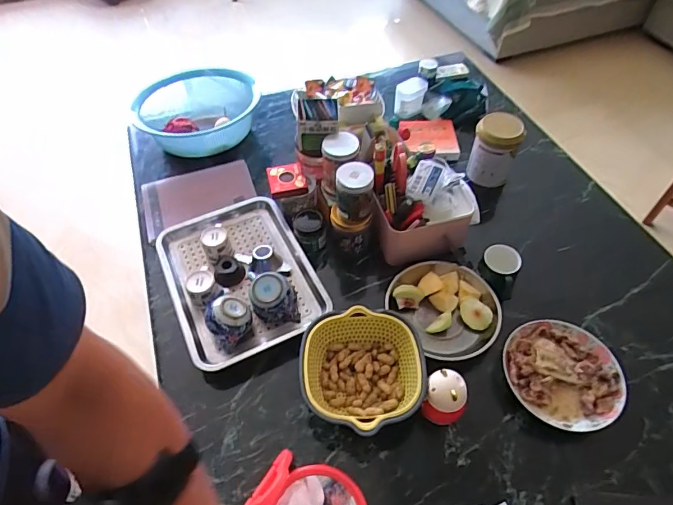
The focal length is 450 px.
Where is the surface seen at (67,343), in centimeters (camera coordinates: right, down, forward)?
(-16.2, 5.5, 26.9)

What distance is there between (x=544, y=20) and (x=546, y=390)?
6.233 ft

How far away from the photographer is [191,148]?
110.6 centimetres

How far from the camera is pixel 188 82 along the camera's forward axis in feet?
4.098

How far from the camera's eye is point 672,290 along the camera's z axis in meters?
0.881

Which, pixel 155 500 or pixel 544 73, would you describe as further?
pixel 544 73

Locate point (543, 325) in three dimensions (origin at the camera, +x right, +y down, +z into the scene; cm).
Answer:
(37.2, 13.2, 80.7)

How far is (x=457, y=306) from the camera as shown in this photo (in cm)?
87.0

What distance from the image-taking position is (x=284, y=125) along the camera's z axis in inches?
48.50

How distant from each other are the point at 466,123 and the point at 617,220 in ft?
1.407

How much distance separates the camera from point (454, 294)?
873 millimetres

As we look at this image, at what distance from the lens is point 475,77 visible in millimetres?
1267

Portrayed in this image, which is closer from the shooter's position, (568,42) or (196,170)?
(196,170)

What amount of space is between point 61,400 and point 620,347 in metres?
0.873

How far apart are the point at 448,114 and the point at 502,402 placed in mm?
742

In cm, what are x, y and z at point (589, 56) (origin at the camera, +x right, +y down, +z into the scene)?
(118.7, -91.8, 210.5)

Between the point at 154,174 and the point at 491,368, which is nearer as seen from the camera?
the point at 491,368

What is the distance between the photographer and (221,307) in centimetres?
78.8

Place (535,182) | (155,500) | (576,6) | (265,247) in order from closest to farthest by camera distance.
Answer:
1. (155,500)
2. (265,247)
3. (535,182)
4. (576,6)

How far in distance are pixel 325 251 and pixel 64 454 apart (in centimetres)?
66.2

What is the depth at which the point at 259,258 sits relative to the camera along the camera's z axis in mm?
883

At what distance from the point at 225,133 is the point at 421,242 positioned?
54.2 centimetres

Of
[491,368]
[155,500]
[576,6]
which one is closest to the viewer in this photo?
[155,500]
